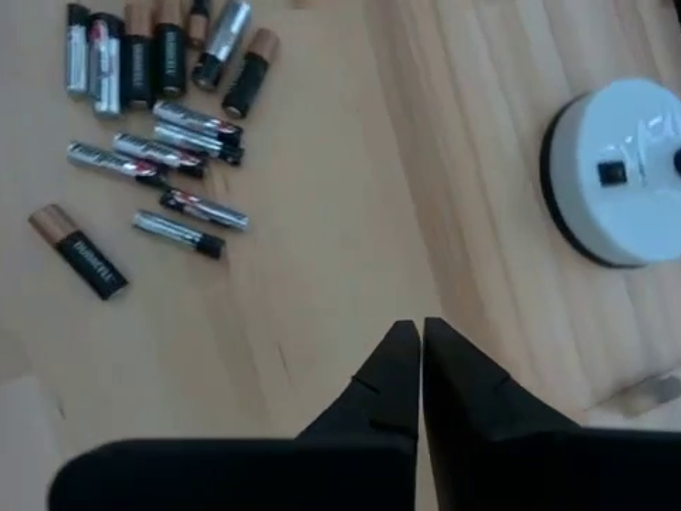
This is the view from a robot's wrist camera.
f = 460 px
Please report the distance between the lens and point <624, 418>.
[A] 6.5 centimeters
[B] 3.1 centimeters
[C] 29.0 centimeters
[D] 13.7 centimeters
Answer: C
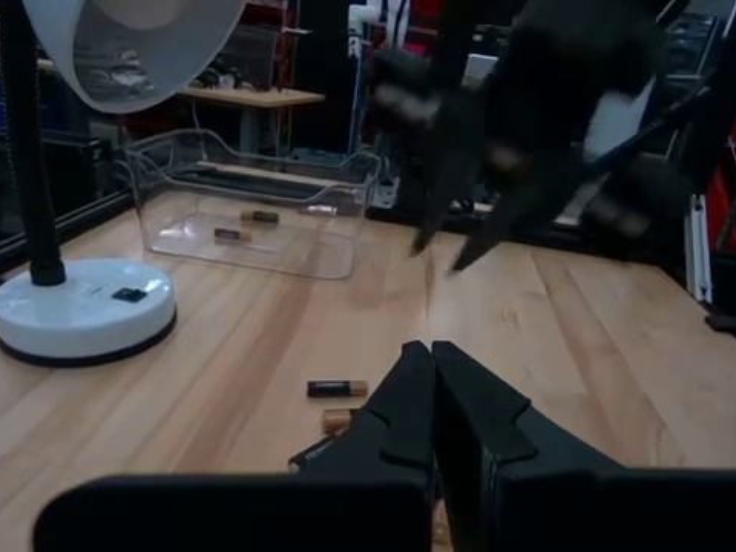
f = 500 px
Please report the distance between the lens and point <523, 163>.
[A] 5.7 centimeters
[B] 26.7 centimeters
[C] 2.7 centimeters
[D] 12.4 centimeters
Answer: B
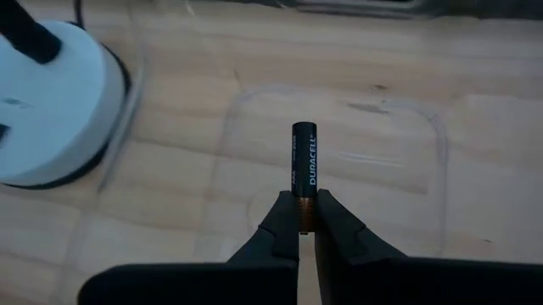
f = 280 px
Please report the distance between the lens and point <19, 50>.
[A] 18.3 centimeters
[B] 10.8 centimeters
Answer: A
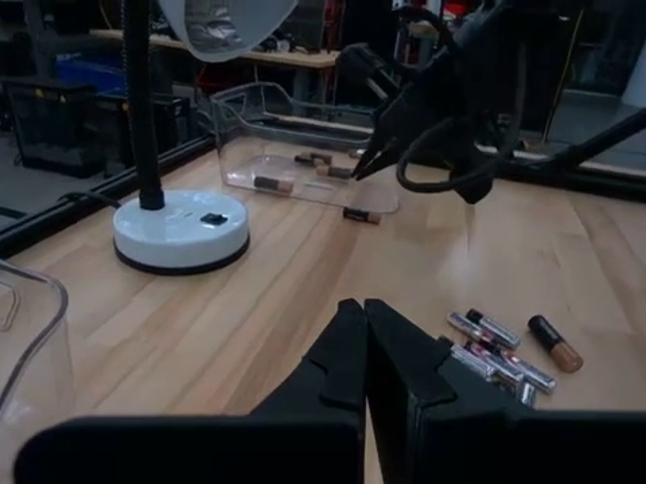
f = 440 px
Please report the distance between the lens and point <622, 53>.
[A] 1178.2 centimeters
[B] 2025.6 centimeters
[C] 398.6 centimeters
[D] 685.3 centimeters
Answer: C
